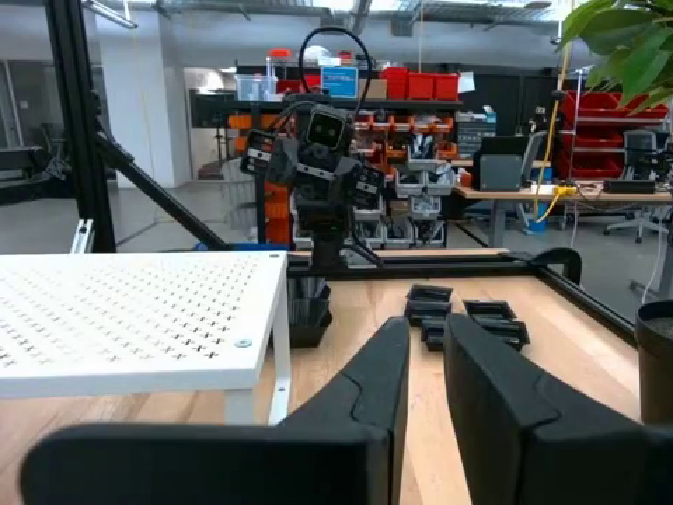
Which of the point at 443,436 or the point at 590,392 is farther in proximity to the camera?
the point at 590,392

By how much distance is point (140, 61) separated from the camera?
465.7cm

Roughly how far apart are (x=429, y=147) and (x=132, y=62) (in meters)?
3.66

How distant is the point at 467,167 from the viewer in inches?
97.68

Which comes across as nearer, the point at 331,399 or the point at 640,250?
the point at 331,399

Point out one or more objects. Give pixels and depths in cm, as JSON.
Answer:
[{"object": "square plates", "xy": [491, 309], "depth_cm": 61.0}]

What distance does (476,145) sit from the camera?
2.43 metres

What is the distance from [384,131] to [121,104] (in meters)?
3.50

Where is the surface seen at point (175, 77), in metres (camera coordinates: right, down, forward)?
(-1.609, -1.765, 4.752)

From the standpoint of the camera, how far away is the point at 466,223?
10.875 feet

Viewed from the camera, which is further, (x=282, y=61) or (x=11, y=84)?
(x=11, y=84)

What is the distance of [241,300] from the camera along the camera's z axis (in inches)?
12.33

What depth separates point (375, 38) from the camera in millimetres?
4590

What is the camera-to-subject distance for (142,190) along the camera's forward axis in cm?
74.2

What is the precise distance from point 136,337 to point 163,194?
531 millimetres

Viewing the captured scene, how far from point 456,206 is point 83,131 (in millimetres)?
2264

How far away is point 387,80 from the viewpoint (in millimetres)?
2240

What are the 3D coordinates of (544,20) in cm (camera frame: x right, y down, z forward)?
(214.0, -238.5, 448.2)
